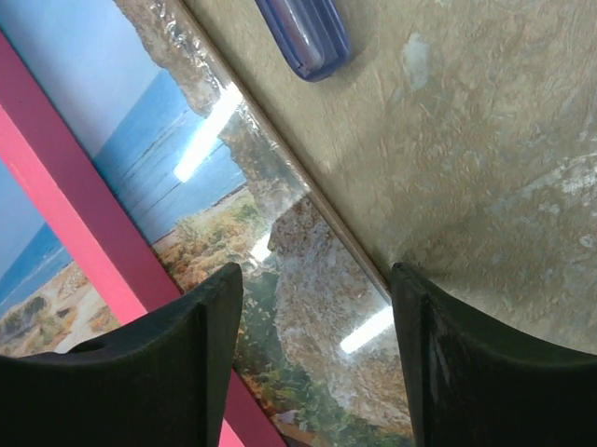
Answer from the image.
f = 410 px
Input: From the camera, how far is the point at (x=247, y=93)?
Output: 148 mm
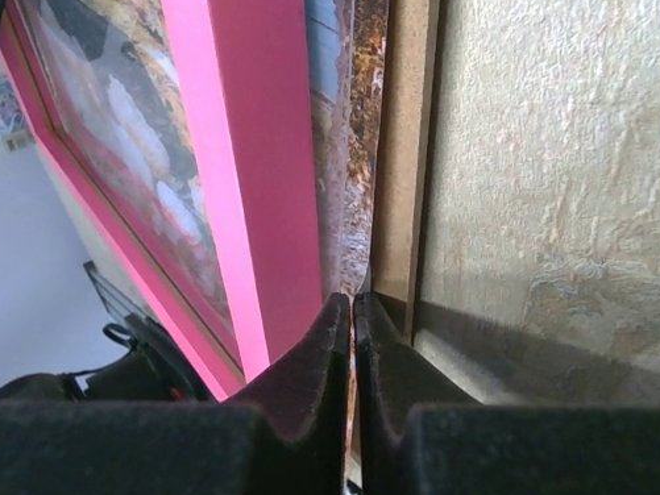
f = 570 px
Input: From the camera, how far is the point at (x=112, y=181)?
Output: 337 mm
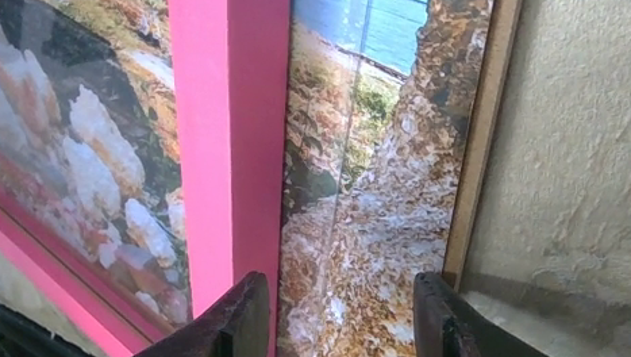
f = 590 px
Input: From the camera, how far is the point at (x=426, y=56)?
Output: 125 mm
